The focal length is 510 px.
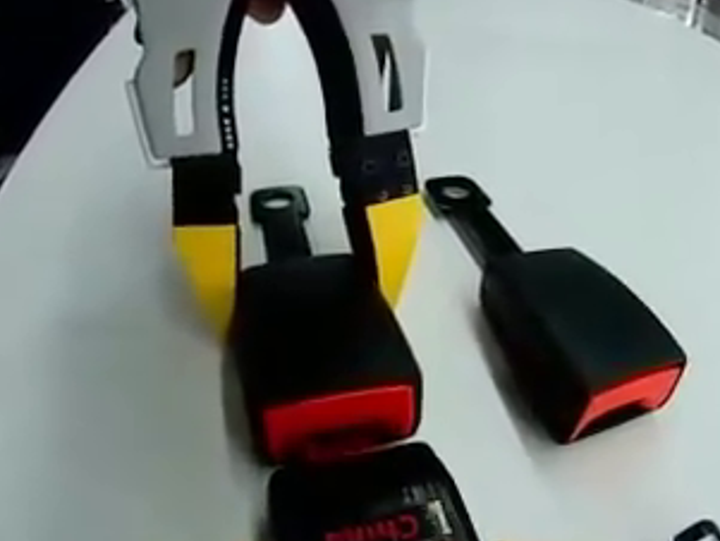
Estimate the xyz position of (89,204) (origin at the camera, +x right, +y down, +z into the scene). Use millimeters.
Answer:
(-158, -43, 267)

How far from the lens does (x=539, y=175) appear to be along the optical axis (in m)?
0.295

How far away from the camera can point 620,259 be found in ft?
0.774

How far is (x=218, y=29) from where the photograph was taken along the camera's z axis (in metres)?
0.139

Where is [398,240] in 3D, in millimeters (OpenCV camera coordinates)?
(14, -11, 182)

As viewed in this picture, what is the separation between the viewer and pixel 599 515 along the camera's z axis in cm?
13.5

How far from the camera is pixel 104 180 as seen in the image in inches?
11.31

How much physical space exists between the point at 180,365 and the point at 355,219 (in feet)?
0.276

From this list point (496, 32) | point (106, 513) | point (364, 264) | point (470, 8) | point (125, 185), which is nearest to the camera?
point (106, 513)

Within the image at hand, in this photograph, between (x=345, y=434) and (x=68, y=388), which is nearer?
(x=345, y=434)

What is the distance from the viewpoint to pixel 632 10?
848 millimetres

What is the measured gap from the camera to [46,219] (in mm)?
257

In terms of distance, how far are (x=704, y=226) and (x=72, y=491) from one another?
0.358 m

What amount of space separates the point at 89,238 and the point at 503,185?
0.752ft

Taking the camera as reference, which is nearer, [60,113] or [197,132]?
[197,132]

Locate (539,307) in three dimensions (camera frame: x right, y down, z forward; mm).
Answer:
(61, 11, 164)

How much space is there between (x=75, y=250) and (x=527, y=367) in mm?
220

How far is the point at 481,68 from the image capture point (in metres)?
0.445

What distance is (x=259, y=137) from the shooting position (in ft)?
1.065

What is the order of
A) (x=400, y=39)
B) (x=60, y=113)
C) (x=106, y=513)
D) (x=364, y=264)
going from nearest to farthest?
(x=106, y=513) < (x=400, y=39) < (x=364, y=264) < (x=60, y=113)

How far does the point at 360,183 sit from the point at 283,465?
0.096 m

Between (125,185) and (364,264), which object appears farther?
(125,185)
